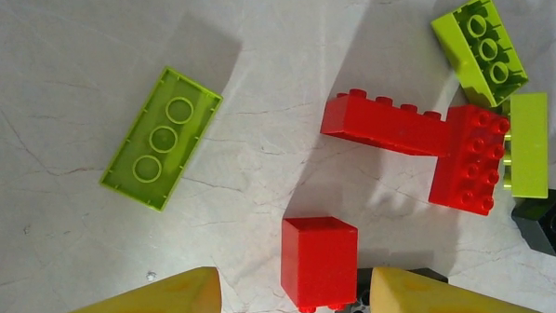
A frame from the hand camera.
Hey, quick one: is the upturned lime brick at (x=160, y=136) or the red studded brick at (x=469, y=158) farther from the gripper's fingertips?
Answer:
the red studded brick
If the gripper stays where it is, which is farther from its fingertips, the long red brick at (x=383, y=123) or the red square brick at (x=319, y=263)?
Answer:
the long red brick
